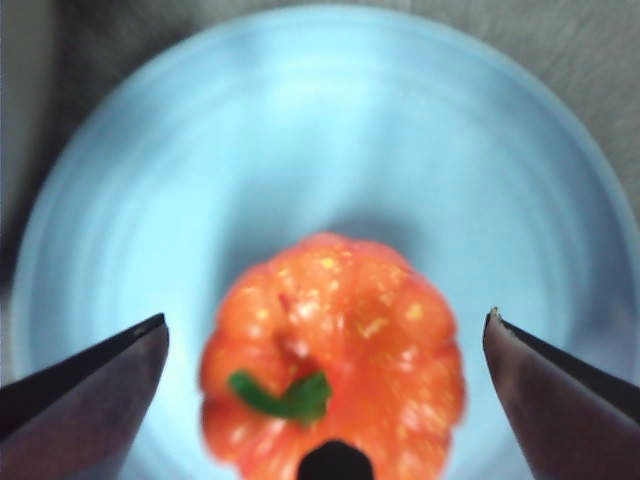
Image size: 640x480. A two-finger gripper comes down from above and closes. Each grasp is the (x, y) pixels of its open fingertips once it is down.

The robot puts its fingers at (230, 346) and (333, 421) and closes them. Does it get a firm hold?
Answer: No

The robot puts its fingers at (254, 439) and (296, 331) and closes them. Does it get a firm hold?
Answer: Yes

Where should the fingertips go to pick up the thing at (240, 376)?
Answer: [[245, 436], [318, 331]]

